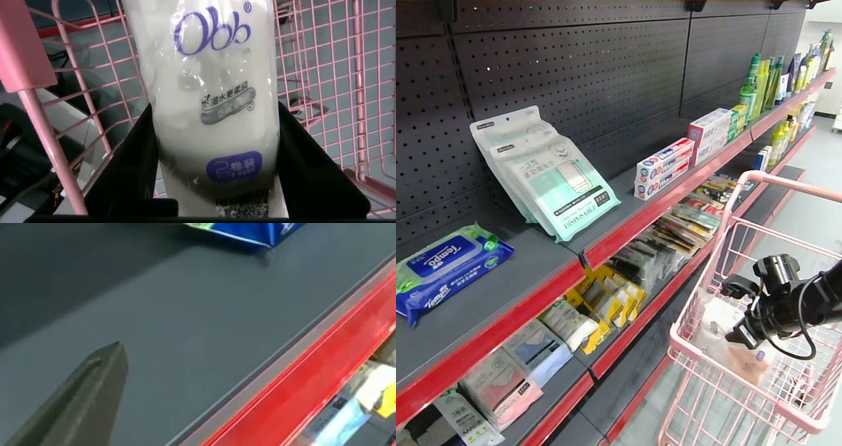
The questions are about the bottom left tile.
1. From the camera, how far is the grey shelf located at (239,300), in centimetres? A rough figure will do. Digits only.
30
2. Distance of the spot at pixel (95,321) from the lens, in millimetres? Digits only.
299
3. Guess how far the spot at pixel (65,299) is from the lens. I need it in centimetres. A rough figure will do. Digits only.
32
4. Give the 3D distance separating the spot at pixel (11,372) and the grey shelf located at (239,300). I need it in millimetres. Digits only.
145
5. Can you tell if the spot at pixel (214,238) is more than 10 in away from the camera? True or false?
True
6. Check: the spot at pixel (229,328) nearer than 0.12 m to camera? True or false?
False
